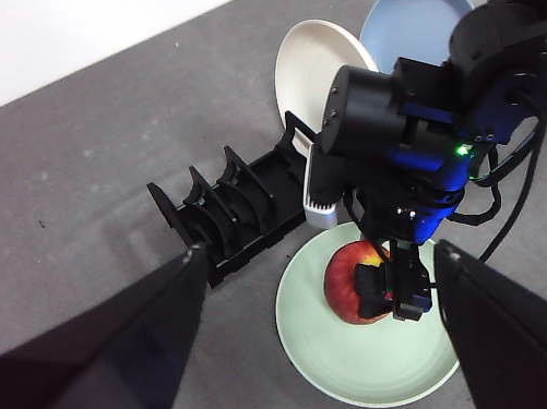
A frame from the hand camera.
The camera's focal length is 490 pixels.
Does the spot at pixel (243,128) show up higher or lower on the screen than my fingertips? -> Higher
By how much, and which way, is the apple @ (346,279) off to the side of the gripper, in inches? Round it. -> right 1
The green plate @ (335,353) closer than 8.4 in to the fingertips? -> Nope
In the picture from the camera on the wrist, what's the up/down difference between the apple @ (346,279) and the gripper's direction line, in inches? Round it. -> down 9
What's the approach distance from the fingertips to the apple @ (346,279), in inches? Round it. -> 12
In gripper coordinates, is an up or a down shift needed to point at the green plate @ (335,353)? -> down
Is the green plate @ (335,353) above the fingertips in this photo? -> Nope
